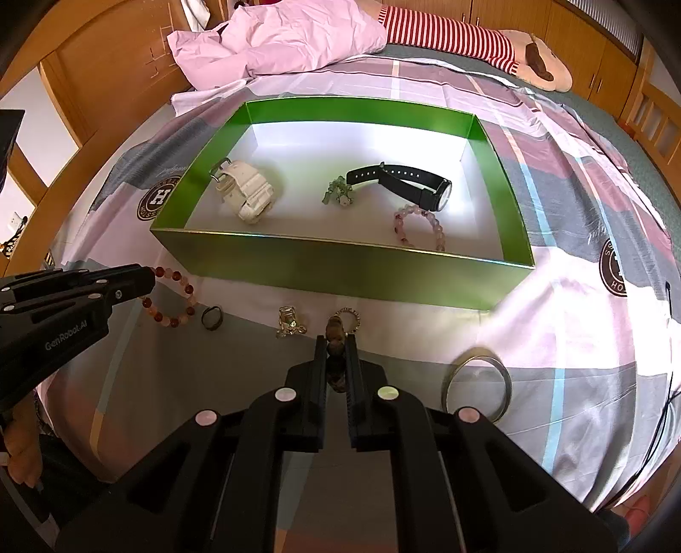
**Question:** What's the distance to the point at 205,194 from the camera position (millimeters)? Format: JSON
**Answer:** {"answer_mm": 229}

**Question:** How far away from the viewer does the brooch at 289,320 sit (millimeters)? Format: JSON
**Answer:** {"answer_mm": 199}

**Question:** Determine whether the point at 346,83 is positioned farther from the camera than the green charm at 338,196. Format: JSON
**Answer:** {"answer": true}

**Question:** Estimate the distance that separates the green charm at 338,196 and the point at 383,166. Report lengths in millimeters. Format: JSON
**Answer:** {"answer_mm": 59}

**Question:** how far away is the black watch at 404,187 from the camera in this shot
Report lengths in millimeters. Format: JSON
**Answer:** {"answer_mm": 239}

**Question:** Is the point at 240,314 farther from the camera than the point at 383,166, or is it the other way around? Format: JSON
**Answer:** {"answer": "point at 383,166"}

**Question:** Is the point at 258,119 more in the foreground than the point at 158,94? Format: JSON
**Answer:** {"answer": true}

